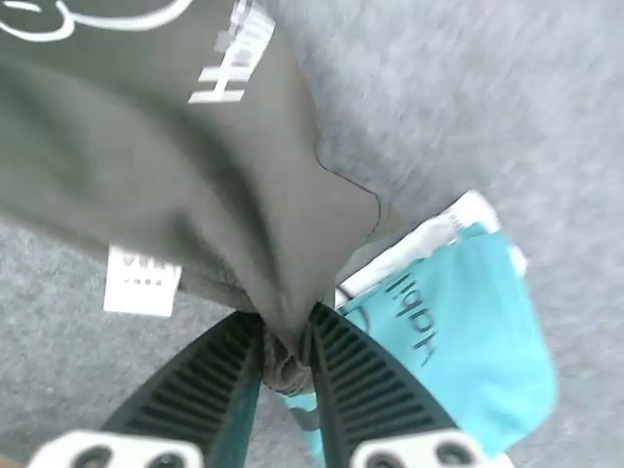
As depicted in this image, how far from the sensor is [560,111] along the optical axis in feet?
1.048

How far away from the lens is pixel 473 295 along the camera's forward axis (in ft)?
0.879

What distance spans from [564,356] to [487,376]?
131mm

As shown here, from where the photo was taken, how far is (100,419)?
0.254m

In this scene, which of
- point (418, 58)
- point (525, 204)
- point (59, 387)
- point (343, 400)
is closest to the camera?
point (343, 400)

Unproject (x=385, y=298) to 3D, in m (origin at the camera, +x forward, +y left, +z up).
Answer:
(0.262, -0.038, -0.038)

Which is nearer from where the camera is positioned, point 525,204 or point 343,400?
point 343,400

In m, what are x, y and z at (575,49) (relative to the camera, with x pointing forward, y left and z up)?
(0.314, -0.182, 0.133)

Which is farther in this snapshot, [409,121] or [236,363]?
[409,121]

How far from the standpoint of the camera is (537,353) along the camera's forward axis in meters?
0.274

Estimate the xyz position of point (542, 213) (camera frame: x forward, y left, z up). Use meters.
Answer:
(0.330, -0.165, 0.016)

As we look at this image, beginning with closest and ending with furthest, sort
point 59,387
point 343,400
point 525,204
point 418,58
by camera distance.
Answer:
point 343,400
point 59,387
point 418,58
point 525,204

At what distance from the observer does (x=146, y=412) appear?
8.3 centimetres

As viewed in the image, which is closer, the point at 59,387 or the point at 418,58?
the point at 59,387

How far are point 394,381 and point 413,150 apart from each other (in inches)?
8.49

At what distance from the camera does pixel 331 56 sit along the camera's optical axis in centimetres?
26.2

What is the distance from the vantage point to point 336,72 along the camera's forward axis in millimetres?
264

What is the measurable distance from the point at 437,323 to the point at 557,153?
16.3 centimetres

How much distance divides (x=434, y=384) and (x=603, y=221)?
0.202 meters

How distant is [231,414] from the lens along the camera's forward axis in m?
0.088

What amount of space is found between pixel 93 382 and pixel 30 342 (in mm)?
40

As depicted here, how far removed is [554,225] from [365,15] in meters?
0.208

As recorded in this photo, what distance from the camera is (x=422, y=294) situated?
266 mm
